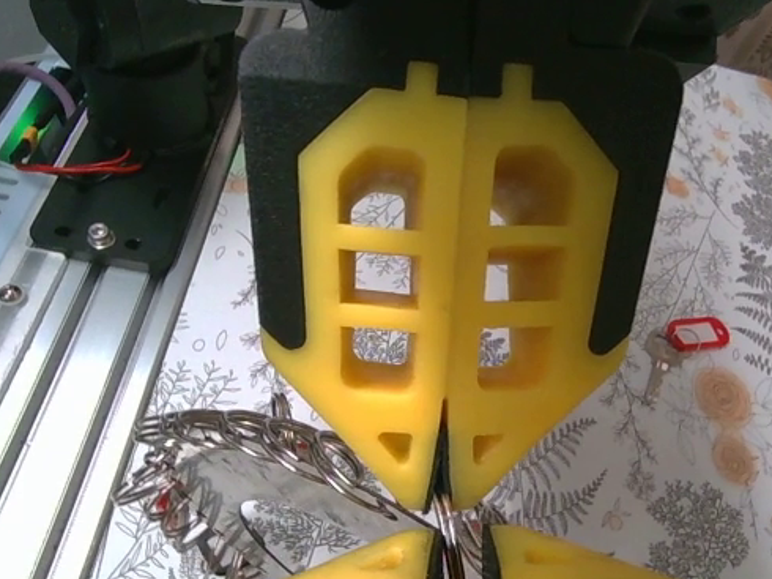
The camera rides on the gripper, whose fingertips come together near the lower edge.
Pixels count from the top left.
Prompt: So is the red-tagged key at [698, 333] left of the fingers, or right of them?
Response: right

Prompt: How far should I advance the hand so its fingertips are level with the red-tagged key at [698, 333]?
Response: roughly 29 cm

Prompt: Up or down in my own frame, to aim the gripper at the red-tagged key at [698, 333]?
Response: down

